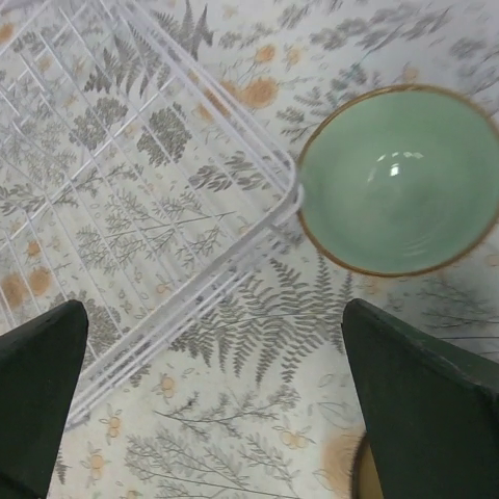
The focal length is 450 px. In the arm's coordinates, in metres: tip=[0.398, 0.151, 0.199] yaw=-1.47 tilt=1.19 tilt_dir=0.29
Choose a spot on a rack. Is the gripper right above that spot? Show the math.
Rack: pixel (83, 177)
Spot straight below the gripper: (334, 346)
Error right in the picture ≈ -0.239 m
Error up in the picture ≈ 0.177 m
Picture right, in the arm's axes = (cos(yaw), sin(yaw)) = (cos(-1.47), sin(-1.47)) = (0.101, -0.995)
Picture up, in the arm's axes = (-sin(yaw), cos(yaw)) = (0.995, 0.101)
Move = error right · picture right + error up · picture up = -0.239 · (0.101, -0.995) + 0.177 · (0.995, 0.101) = (0.152, 0.256) m
New position = tip + move = (0.398, 0.151) + (0.152, 0.256) = (0.550, 0.407) m
Length of the move = √(0.152² + 0.256²) = 0.298 m
Lined up (within 0.02 m)? 0.298 ≥ 0.02, so no
